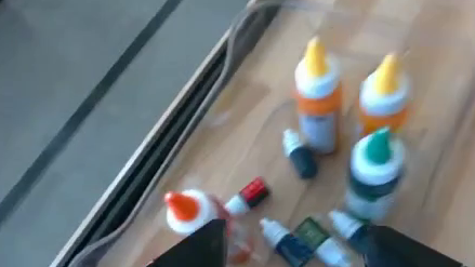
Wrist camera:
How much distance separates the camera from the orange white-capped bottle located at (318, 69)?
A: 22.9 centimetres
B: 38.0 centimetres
A: 22.9 centimetres
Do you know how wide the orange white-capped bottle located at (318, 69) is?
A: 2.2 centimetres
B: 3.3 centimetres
B: 3.3 centimetres
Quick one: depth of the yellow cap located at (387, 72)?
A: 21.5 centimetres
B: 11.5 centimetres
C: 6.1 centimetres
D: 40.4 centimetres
A: 21.5 centimetres
